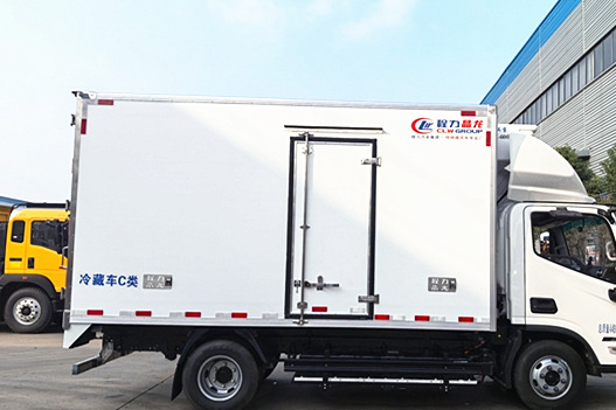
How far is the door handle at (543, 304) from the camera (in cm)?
563.6
